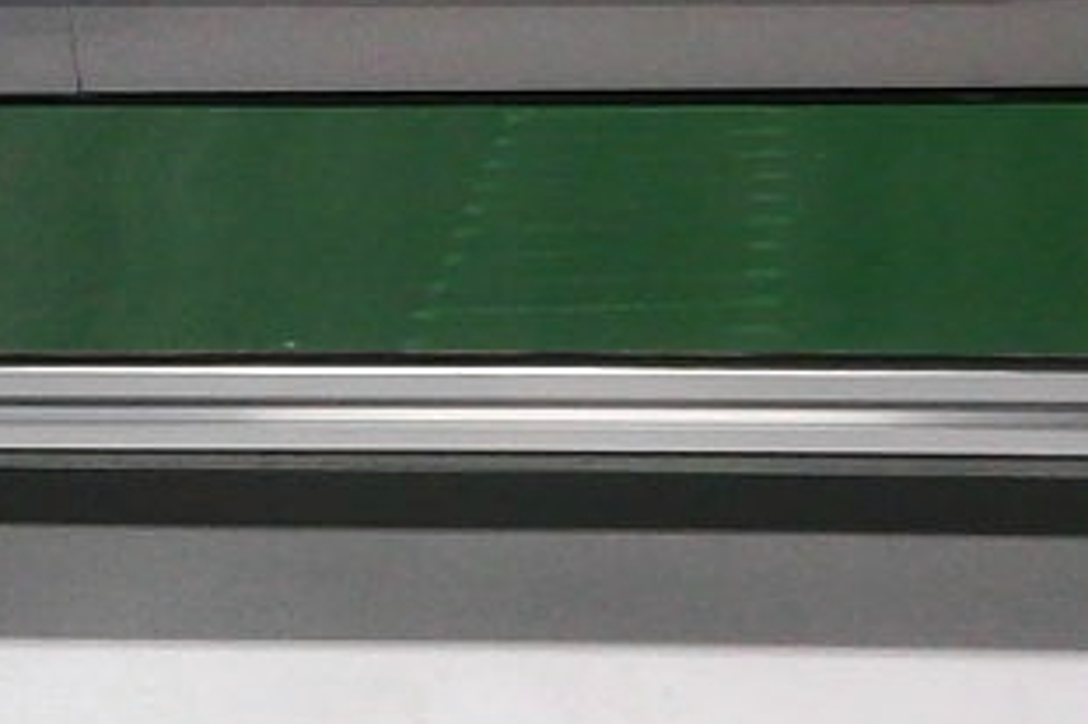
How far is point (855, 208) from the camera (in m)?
0.420
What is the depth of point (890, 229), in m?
0.411
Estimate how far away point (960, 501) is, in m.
0.426
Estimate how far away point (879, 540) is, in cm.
41.3
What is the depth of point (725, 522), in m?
0.421
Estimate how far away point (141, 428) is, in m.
0.370
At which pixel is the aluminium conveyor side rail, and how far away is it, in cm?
(505, 414), 36.7 cm
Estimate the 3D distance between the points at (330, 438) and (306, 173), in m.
0.104
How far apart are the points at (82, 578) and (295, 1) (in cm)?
33.4
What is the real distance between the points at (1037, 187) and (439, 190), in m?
0.151
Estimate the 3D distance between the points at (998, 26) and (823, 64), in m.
0.071
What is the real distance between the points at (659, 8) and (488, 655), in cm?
36.5
